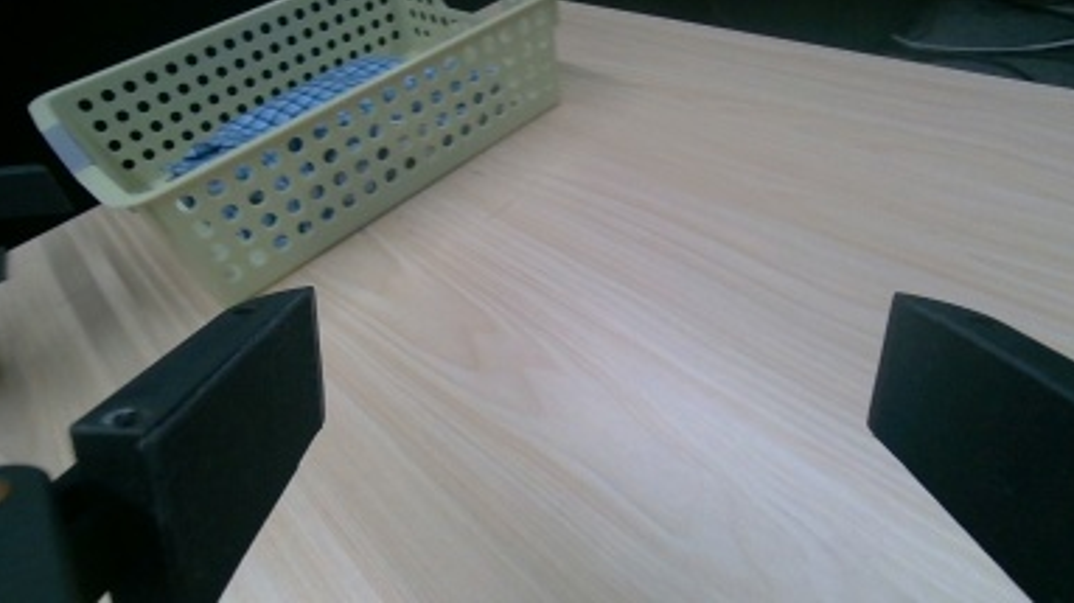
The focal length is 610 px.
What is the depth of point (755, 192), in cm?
34.0
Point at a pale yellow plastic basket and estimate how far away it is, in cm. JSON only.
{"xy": [253, 214], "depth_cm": 31.7}
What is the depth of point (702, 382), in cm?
25.5
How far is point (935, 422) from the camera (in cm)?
7.9
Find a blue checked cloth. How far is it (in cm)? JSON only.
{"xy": [293, 99], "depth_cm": 41.3}
